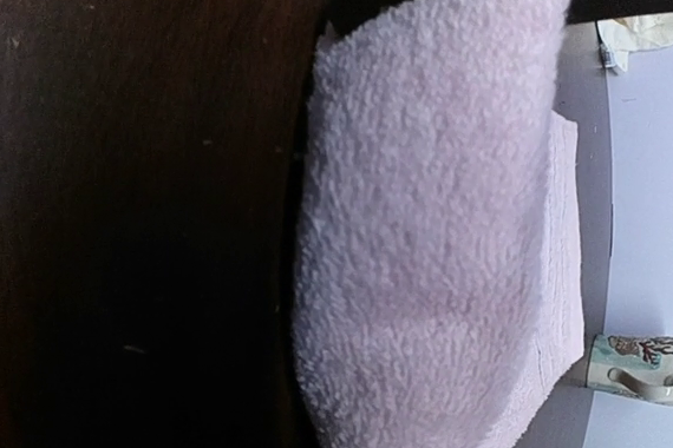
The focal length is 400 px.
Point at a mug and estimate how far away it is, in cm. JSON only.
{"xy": [648, 368], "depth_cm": 38.6}
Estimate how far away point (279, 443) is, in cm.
8.0
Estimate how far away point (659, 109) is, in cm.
48.5
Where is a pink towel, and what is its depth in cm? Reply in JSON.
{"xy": [422, 226], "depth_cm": 5.8}
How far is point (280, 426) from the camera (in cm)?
8.0
